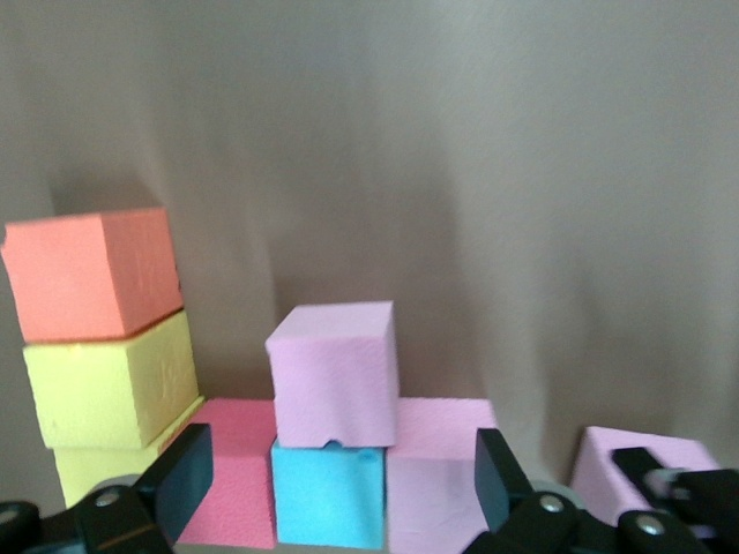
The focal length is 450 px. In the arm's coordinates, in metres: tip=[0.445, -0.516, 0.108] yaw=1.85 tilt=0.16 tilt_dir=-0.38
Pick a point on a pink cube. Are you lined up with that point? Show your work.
Pink cube: at (331, 352)
Where the gripper would land: (361, 389)
Error right in the picture: about -0.013 m
Error up in the picture: about 0.018 m
Picture right, in the arm's axes = (cos(yaw), sin(yaw)) = (cos(1.85), sin(1.85)) = (-0.276, 0.961)
Picture up, in the arm's axes = (-sin(yaw), cos(yaw)) = (-0.961, -0.276)
Move = error right * picture right + error up * picture up = -0.013 * (-0.276, 0.961) + 0.018 * (-0.961, -0.276) = (-0.014, -0.017) m
New position = tip + move = (0.445, -0.516) + (-0.014, -0.017) = (0.431, -0.533) m
Length of the move = sqrt((-0.014)^2 + (-0.017)^2) = 0.022 m
Lined up (within 0.02 m)? 0.022 >= 0.02, so no
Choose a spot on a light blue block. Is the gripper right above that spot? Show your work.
Light blue block: at (329, 487)
Where the gripper would land: (361, 389)
Error right in the picture: about -0.018 m
Error up in the picture: about -0.057 m
Picture right, in the arm's axes = (cos(yaw), sin(yaw)) = (cos(1.85), sin(1.85)) = (-0.276, 0.961)
Picture up, in the arm's axes = (-sin(yaw), cos(yaw)) = (-0.961, -0.276)
Move = error right * picture right + error up * picture up = -0.018 * (-0.276, 0.961) + (-0.057) * (-0.961, -0.276) = (0.060, -0.002) m
New position = tip + move = (0.445, -0.516) + (0.060, -0.002) = (0.505, -0.518) m
Length of the move = sqrt(0.060^2 + (-0.002)^2) = 0.060 m
Lined up (within 0.02 m)? 0.060 >= 0.02, so no
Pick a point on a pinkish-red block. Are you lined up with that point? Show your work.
Pinkish-red block: at (94, 276)
Where the gripper would land: (361, 389)
Error right in the picture: about -0.132 m
Error up in the picture: about 0.055 m
Picture right, in the arm's axes = (cos(yaw), sin(yaw)) = (cos(1.85), sin(1.85)) = (-0.276, 0.961)
Picture up, in the arm's axes = (-sin(yaw), cos(yaw)) = (-0.961, -0.276)
Move = error right * picture right + error up * picture up = -0.132 * (-0.276, 0.961) + 0.055 * (-0.961, -0.276) = (-0.016, -0.142) m
New position = tip + move = (0.445, -0.516) + (-0.016, -0.142) = (0.429, -0.658) m
Length of the move = sqrt((-0.016)^2 + (-0.142)^2) = 0.143 m
Lined up (within 0.02 m)? 0.143 >= 0.02, so no
